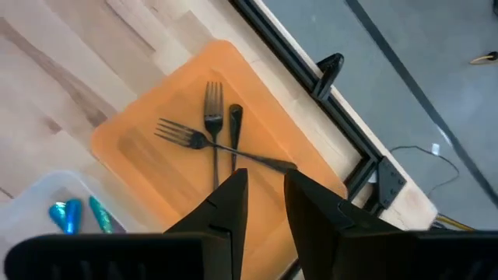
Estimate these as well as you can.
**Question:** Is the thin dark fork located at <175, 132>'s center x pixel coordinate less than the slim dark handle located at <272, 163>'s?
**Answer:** yes

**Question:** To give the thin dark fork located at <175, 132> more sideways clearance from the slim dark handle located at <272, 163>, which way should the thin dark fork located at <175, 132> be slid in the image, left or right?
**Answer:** left

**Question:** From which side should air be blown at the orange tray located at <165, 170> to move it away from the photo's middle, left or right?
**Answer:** right

